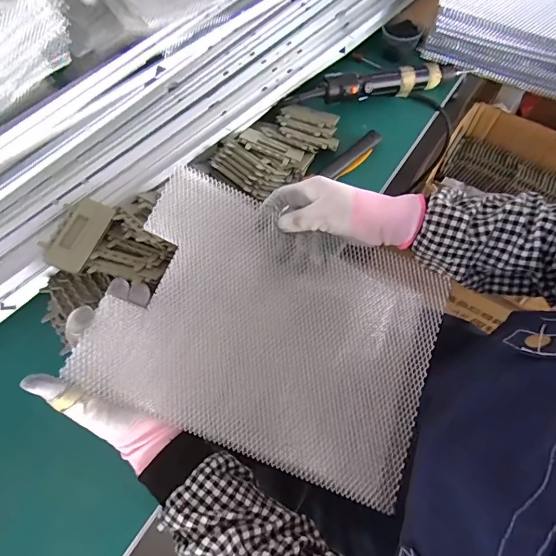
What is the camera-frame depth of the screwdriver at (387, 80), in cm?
59.4
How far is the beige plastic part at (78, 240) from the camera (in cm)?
44.4
